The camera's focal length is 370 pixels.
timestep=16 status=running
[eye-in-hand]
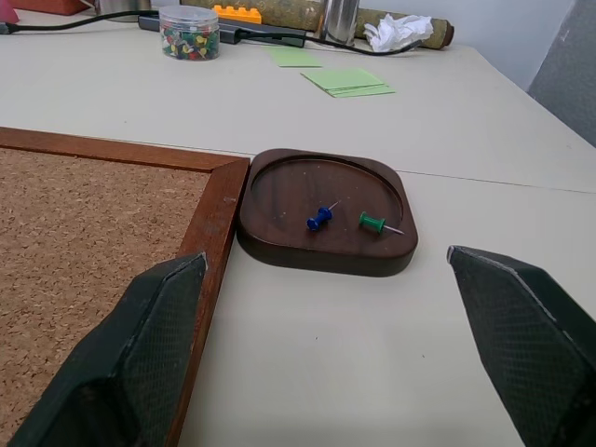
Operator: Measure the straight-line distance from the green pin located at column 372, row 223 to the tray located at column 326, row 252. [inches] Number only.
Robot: 1.3
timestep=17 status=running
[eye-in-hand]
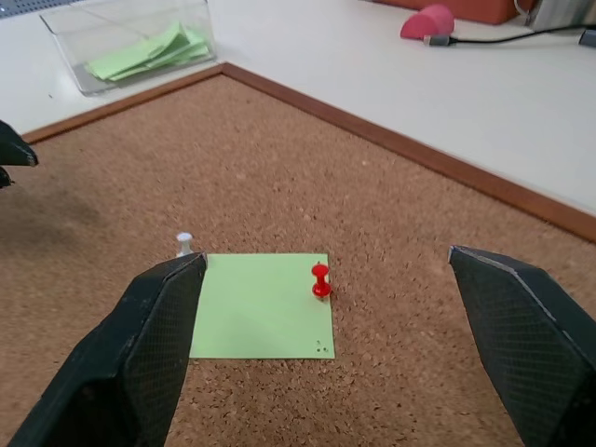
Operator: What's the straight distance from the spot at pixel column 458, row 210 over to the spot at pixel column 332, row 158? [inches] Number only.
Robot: 3.1
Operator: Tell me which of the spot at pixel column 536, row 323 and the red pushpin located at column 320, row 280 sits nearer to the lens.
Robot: spot at pixel column 536, row 323
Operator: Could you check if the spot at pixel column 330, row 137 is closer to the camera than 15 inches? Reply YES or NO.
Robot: YES.
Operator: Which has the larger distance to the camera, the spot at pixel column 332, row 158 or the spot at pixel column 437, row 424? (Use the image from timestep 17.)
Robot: spot at pixel column 332, row 158
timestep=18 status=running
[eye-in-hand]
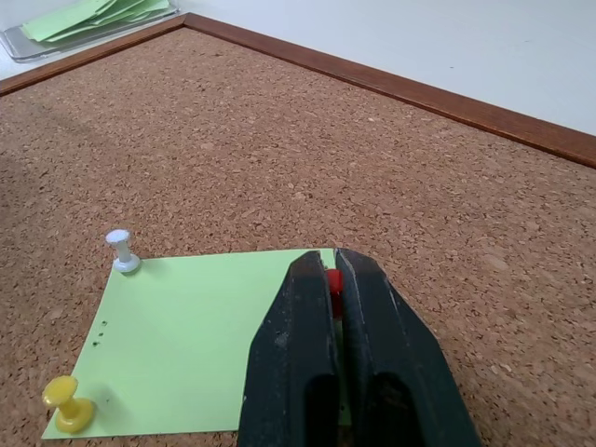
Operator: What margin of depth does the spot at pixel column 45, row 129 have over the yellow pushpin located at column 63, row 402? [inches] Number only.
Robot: 4.1
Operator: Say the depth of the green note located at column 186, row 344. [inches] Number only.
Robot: 3.9
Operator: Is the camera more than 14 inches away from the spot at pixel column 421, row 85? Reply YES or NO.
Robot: NO.
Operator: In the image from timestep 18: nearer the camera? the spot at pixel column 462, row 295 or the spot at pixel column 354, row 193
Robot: spot at pixel column 462, row 295
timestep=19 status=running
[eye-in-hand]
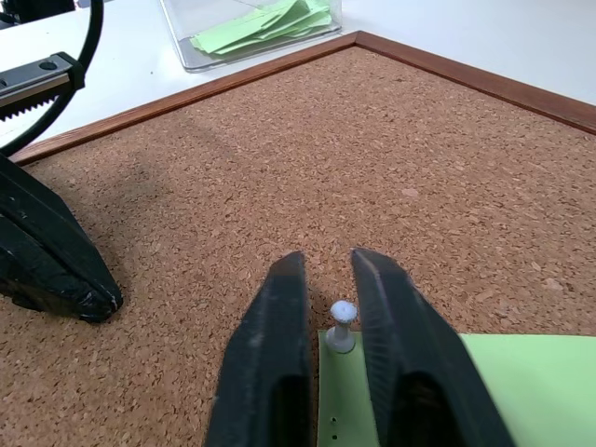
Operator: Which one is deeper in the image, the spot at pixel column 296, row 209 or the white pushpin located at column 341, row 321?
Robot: spot at pixel column 296, row 209
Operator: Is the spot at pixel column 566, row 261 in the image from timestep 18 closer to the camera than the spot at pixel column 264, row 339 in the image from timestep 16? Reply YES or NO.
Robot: YES.
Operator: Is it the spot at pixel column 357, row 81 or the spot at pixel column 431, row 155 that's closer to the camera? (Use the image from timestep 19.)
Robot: spot at pixel column 431, row 155
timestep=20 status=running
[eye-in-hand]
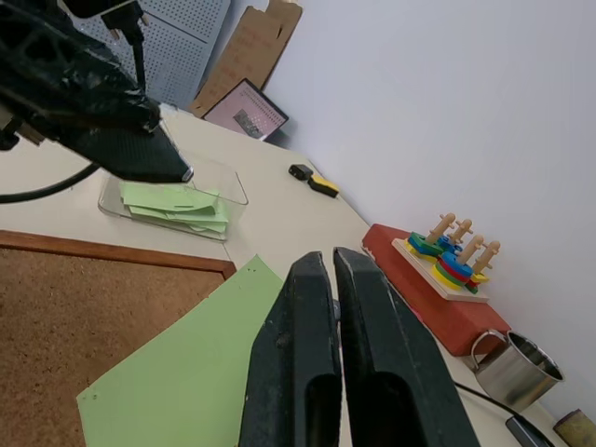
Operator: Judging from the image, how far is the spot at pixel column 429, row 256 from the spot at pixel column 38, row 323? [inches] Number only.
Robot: 19.5
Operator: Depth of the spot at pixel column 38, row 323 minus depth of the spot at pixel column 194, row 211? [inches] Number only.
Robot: -8.2
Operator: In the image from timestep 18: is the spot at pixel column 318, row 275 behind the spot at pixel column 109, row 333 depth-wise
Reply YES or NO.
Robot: NO.
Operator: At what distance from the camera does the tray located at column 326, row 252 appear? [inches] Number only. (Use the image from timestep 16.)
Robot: 6.9
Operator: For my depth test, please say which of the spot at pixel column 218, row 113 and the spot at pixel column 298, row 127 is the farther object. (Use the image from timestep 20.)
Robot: spot at pixel column 218, row 113
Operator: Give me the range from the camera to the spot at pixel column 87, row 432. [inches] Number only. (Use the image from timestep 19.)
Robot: 3.5
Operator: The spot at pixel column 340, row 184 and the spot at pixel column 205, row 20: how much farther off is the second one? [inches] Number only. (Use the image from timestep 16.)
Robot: 6.2
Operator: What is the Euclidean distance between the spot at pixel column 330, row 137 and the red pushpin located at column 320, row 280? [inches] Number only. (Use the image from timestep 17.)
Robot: 4.8
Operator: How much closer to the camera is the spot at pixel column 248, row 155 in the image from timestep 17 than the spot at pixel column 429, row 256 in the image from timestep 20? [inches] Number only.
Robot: 12.8
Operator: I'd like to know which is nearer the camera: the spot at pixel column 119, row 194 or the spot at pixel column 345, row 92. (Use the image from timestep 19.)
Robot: spot at pixel column 119, row 194
